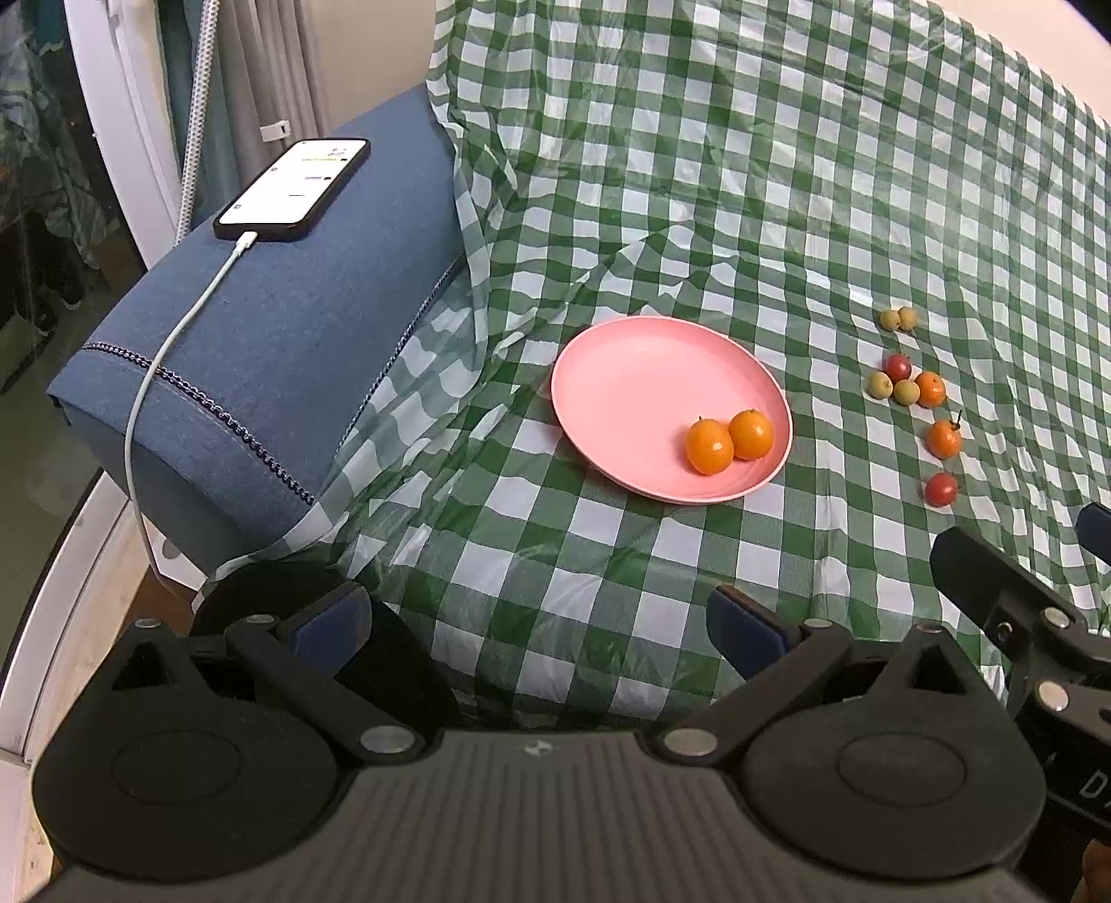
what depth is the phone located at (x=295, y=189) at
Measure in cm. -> approx. 30.8 cm
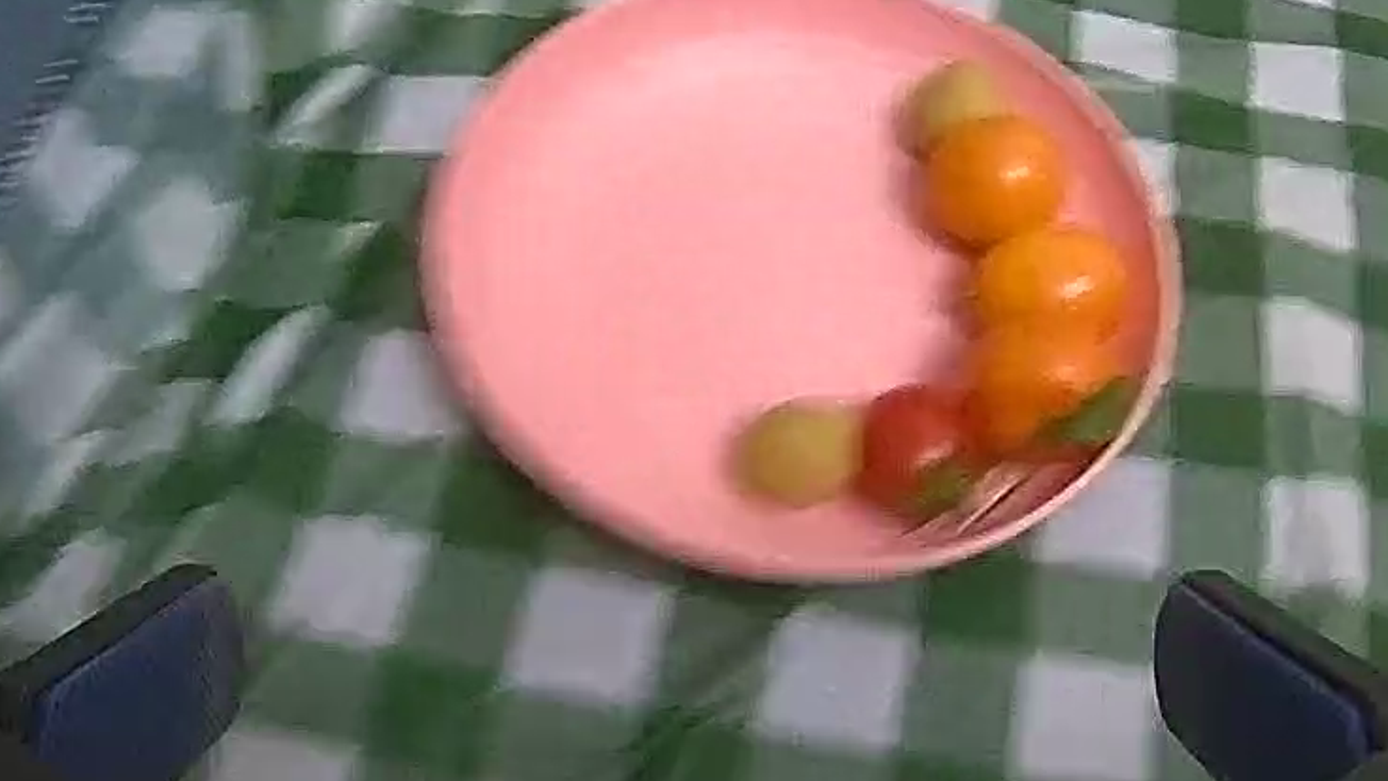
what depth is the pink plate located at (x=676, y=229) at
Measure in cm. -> approx. 38.8 cm
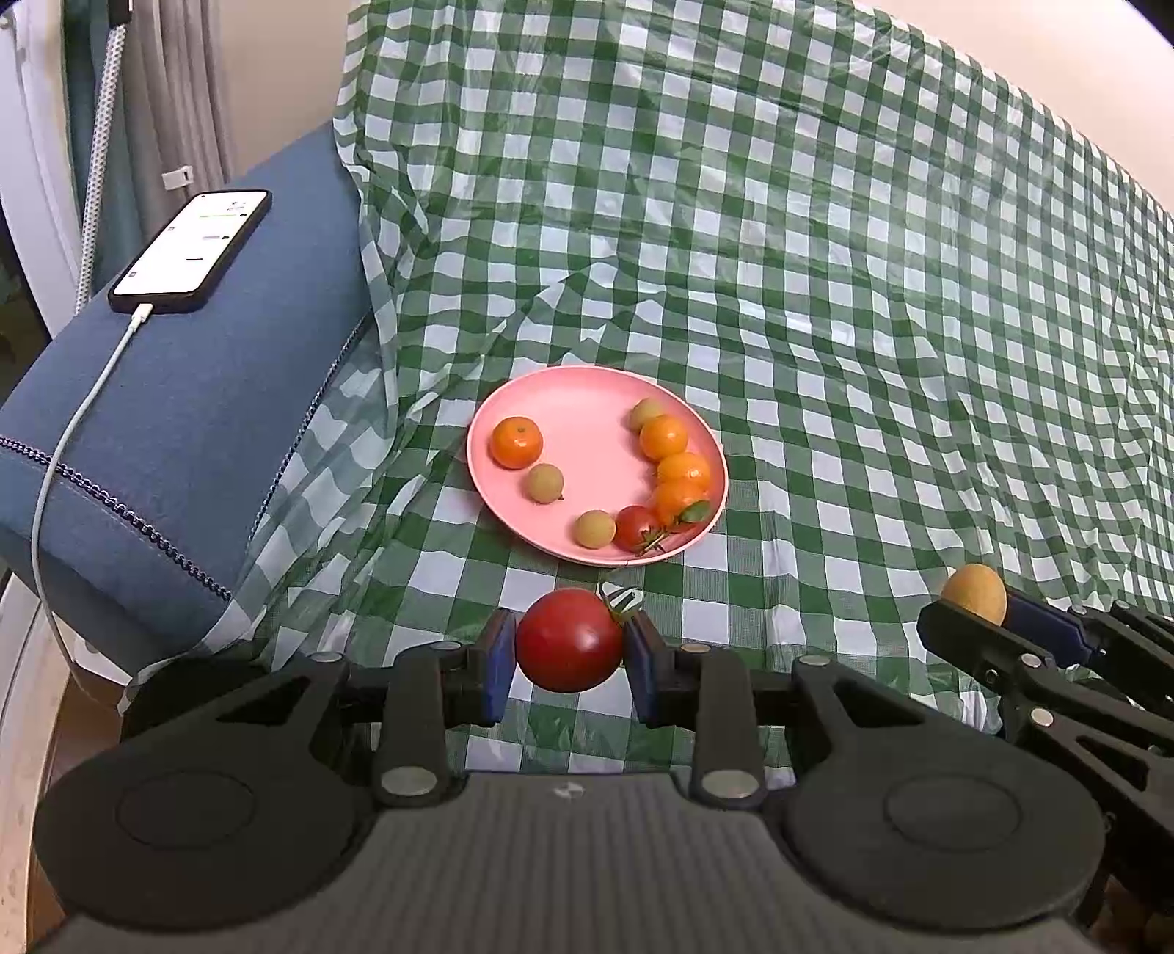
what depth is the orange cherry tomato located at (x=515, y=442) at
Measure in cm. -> approx. 39.0 cm
